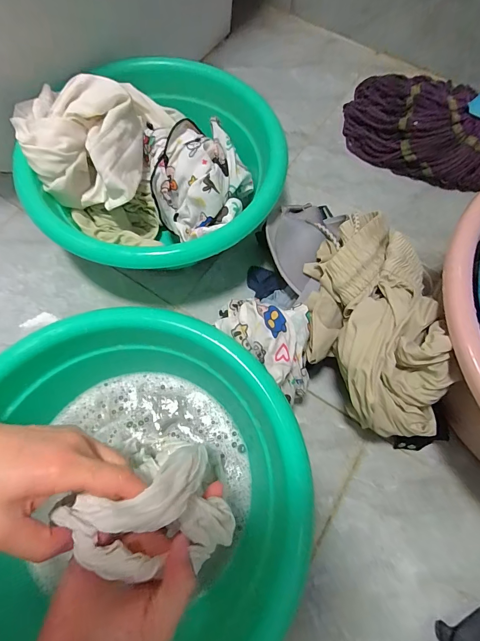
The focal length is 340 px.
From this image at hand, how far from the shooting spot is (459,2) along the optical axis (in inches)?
24.46

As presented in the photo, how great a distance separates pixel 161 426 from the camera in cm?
39.7

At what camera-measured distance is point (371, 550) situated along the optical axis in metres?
0.380

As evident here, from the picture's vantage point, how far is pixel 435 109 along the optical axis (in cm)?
52.7

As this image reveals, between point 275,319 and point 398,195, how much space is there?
0.393m

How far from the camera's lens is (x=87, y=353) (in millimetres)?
360

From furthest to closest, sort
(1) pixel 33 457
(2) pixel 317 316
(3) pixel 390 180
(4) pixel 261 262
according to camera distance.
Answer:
(3) pixel 390 180 → (4) pixel 261 262 → (2) pixel 317 316 → (1) pixel 33 457

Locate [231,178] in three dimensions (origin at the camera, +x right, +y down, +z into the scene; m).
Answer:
(-0.011, -0.182, 0.434)

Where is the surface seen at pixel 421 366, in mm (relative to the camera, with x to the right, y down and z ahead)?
(176, 45, 328)

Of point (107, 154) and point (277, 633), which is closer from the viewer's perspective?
point (277, 633)

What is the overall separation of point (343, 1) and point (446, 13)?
0.647ft

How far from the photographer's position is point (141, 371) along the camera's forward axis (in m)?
0.410

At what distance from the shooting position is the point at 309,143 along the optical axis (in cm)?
61.1

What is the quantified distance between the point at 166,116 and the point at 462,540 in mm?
665

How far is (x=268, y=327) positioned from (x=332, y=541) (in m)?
0.259

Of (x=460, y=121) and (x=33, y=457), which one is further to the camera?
(x=460, y=121)

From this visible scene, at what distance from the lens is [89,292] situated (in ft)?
1.561

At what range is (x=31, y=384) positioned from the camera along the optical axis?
344 mm

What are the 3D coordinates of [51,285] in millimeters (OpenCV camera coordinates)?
(-266, -49, 477)

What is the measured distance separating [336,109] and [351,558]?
70.9cm

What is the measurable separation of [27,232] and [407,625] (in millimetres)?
677

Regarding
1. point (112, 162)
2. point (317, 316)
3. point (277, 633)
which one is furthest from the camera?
point (112, 162)

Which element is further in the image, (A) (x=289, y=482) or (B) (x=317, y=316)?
(B) (x=317, y=316)
